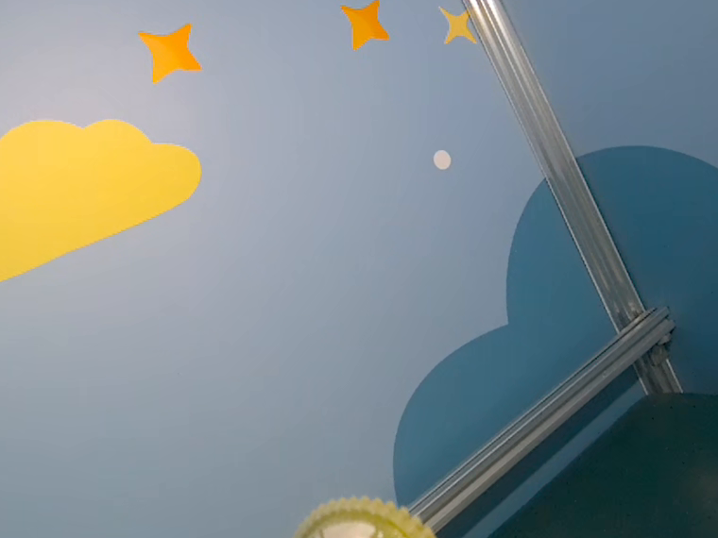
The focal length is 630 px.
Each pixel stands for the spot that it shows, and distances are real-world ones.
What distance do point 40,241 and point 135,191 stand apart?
3.96 inches

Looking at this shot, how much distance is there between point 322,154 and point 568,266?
1.240 ft

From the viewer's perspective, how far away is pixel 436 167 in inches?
32.03

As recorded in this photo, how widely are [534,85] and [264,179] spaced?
404 millimetres

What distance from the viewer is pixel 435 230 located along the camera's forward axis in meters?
0.802

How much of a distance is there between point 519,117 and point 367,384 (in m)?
0.409

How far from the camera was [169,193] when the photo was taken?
67.2 cm

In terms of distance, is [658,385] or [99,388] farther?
[658,385]

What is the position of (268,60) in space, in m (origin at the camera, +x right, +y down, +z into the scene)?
(-0.108, -0.229, 0.734)

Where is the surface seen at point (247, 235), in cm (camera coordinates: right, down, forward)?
(-12.5, -3.4, 70.1)

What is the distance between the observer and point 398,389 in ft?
2.479

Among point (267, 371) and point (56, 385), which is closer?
point (56, 385)

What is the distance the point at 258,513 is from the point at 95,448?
17.5 cm

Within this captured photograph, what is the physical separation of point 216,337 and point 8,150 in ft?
0.880

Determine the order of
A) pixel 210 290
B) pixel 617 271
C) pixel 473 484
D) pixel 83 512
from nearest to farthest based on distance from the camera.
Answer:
pixel 83 512 → pixel 210 290 → pixel 473 484 → pixel 617 271

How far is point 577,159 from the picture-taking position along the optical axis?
86.6 cm

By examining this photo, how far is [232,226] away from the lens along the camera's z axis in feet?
2.283

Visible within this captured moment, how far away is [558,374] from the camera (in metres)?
0.852

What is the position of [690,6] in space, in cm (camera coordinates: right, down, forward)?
(35.5, -26.3, 66.3)

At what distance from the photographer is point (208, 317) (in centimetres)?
67.5

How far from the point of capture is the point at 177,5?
696mm

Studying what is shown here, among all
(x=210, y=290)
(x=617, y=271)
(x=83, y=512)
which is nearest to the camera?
(x=83, y=512)

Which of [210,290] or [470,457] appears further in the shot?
[470,457]
